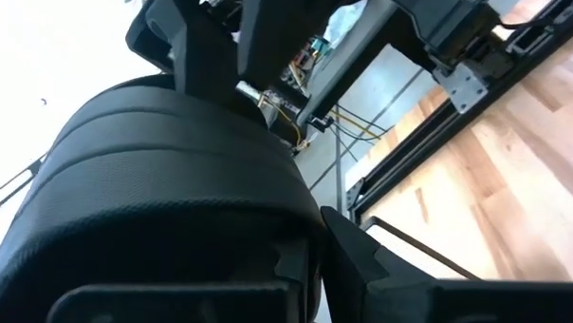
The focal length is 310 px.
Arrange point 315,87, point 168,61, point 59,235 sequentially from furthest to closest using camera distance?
point 315,87 > point 168,61 > point 59,235

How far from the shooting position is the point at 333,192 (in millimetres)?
3078

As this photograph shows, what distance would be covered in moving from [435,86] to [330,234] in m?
0.664

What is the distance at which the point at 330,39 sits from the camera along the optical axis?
1.083m

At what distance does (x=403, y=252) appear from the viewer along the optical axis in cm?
49.2

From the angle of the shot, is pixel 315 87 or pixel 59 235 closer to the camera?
pixel 59 235

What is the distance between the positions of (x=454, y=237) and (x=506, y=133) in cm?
16.5

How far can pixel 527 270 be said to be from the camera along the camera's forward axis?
319 millimetres

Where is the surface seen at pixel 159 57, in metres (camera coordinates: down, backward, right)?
(-0.069, -0.205, -0.085)

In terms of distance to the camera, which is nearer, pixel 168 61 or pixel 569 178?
pixel 168 61

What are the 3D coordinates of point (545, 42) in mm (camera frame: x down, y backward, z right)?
(-165, -429, 361)

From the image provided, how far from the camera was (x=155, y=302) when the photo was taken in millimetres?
35

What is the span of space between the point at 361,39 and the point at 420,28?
0.398 metres

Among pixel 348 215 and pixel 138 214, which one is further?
pixel 348 215

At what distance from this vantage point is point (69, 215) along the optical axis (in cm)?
7.0

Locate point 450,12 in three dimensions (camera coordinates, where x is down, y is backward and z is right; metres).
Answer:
(-0.201, -0.418, 0.222)

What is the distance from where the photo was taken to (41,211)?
0.244ft

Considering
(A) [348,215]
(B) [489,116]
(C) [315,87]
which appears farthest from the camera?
(C) [315,87]

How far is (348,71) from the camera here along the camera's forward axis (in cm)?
85.9

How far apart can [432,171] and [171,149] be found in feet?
1.728

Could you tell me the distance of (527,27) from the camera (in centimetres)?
45.8

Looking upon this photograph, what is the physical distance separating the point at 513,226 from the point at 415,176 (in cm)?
21.7

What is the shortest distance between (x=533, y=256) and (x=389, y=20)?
620 mm
